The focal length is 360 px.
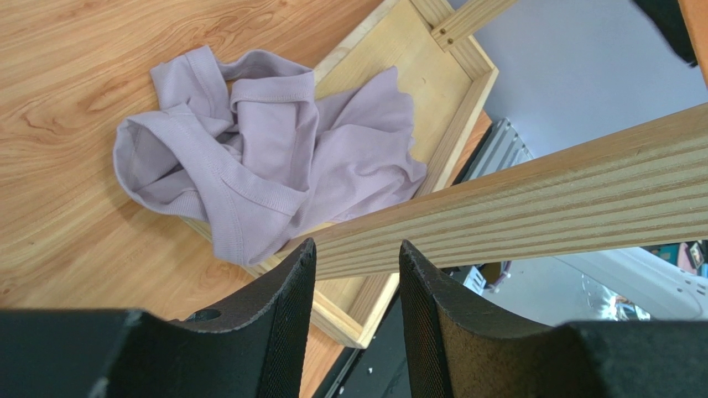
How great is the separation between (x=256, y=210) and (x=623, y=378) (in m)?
0.306

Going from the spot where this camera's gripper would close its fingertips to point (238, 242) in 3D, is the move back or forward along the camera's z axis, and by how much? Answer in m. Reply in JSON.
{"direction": "forward", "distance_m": 0.151}

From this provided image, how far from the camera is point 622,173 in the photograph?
0.141 metres

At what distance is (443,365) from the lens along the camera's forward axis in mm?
68

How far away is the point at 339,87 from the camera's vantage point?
1.650 ft

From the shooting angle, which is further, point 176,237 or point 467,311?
point 176,237

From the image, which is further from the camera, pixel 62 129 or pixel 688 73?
pixel 688 73

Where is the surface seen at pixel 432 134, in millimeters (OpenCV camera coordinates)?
(121, -114, 596)

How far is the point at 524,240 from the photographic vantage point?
18.0 centimetres

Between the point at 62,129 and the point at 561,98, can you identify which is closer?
the point at 62,129

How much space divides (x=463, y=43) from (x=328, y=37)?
0.277 meters

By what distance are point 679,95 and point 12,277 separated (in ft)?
2.839

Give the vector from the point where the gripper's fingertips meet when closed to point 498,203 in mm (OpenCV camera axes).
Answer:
(69, -19, 26)

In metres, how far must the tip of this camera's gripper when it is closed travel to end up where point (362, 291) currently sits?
0.303

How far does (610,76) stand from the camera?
60.5 cm

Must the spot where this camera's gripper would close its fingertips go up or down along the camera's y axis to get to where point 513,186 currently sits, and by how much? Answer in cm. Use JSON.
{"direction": "up", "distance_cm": 2.7}

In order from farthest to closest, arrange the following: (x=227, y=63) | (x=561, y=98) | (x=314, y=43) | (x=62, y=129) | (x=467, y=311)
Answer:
(x=561, y=98), (x=314, y=43), (x=227, y=63), (x=62, y=129), (x=467, y=311)

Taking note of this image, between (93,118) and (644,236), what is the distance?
41.9 cm

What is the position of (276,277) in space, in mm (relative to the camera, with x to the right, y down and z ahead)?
(-23, 21, 102)

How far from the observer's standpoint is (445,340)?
2.60 inches

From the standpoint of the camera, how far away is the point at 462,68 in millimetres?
689

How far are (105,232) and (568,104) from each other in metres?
0.746

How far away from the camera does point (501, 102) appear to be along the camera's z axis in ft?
2.439

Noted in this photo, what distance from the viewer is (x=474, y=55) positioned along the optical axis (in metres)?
0.663

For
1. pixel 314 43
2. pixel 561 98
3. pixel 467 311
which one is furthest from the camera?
pixel 561 98

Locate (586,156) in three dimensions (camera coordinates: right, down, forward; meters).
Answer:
(0.095, -0.019, 0.149)

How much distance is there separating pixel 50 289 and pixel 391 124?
1.298 ft
